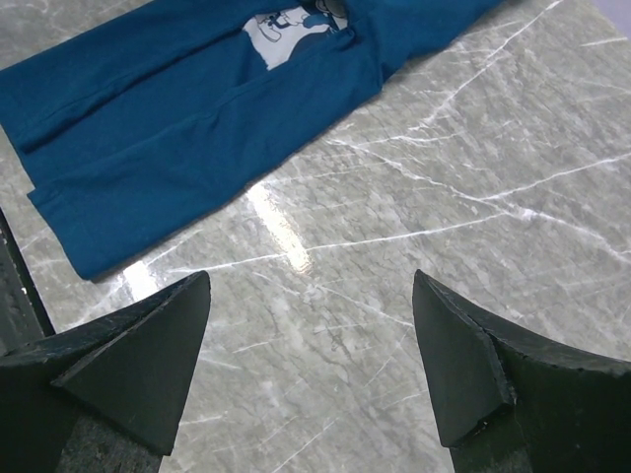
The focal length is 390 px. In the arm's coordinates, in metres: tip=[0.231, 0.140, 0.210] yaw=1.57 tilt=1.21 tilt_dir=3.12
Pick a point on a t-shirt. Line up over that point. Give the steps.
T-shirt: pixel (139, 123)
Where the gripper would land: (304, 331)
Gap right in the picture ≈ -0.171 m
Gap up in the picture ≈ 0.202 m
Picture right, in the arm's axes = (cos(yaw), sin(yaw)) = (cos(1.57), sin(1.57)) = (0.001, 1.000)
Picture up, in the arm's axes = (-sin(yaw), cos(yaw)) = (-1.000, 0.001)
Move = gap right × picture right + gap up × picture up = -0.171 × (0.001, 1.000) + 0.202 × (-1.000, 0.001) = (-0.202, -0.171) m
Target = tip + move = (0.231, 0.140) + (-0.202, -0.171) = (0.029, -0.031) m
Distance to move = √((-0.202)² + (-0.171)²) = 0.265 m
Already lined up (within 0.02 m)? 0.265 ≥ 0.02, so no
